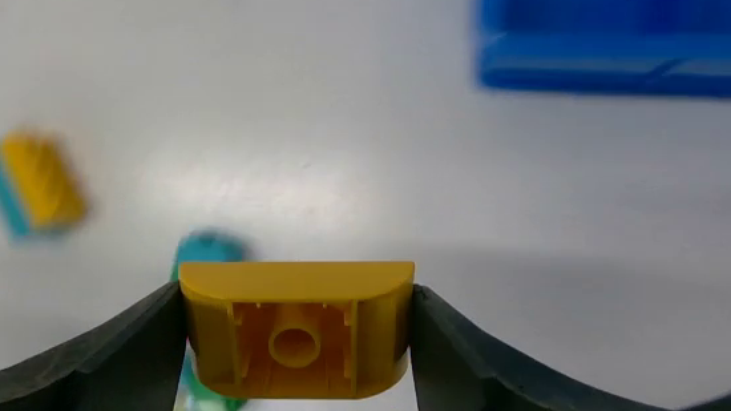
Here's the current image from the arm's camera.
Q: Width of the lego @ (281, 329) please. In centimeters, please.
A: approximately 3.4 centimeters
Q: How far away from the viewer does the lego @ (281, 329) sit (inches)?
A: approximately 4.9 inches
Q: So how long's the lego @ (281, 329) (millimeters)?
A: approximately 54 millimeters
